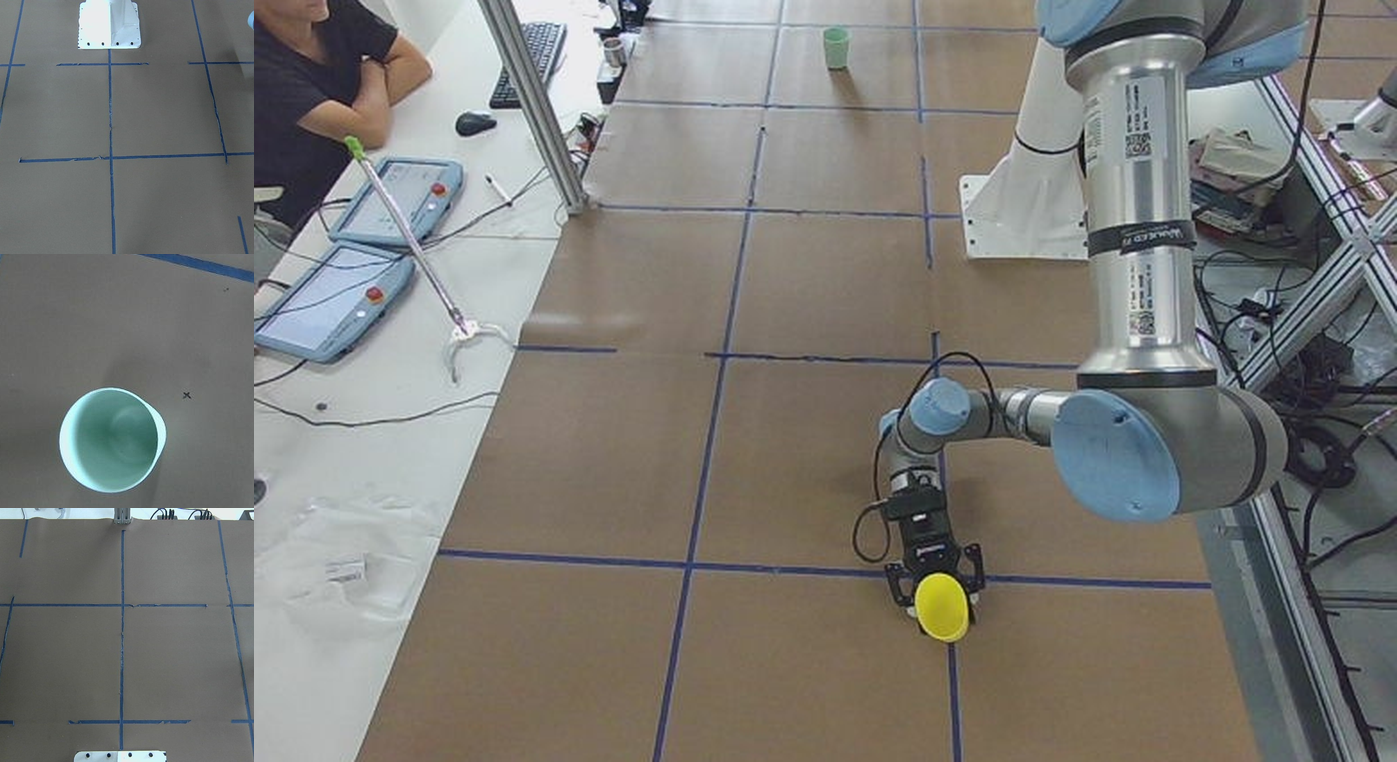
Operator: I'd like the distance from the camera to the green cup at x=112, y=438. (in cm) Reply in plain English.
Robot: I'd estimate 38 cm.
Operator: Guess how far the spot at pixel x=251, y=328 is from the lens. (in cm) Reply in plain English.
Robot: Depth: 36 cm.
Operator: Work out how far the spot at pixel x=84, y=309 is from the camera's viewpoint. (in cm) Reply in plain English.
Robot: The camera is 41 cm from the spot at pixel x=84, y=309.
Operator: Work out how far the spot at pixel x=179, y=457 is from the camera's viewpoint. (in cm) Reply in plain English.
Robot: 37 cm, roughly.
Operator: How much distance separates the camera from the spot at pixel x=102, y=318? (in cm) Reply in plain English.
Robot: Somewhere near 40 cm.
